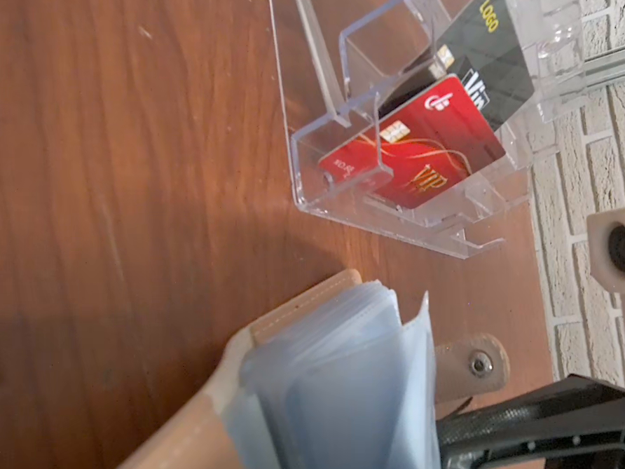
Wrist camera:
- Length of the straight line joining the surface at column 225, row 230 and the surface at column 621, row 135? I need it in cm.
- 77.3 centimetres
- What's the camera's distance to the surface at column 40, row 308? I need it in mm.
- 89 millimetres
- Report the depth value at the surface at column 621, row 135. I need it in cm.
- 68.6 centimetres
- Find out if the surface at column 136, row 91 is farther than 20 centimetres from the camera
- no
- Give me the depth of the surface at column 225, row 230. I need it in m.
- 0.128 metres
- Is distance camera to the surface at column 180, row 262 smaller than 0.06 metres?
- no
